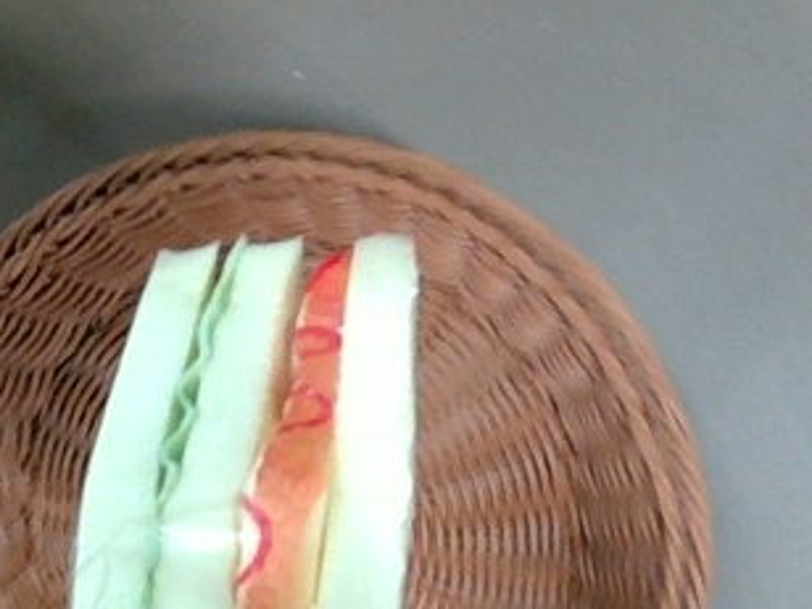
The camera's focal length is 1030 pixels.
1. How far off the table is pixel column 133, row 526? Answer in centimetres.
Pixel column 133, row 526 is 25.4 cm above the table.
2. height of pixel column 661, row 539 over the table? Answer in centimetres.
Pixel column 661, row 539 is 4.6 cm above the table.
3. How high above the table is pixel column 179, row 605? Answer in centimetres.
Relative to the table, the height of pixel column 179, row 605 is 26.4 cm.
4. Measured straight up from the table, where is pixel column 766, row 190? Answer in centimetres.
Pixel column 766, row 190 is 0.0 cm above the table.
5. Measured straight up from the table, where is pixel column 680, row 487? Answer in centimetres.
Measured up from the table, pixel column 680, row 487 is at 5.1 cm.
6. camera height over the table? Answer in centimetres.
The lens's height over the table is 38.5 cm.
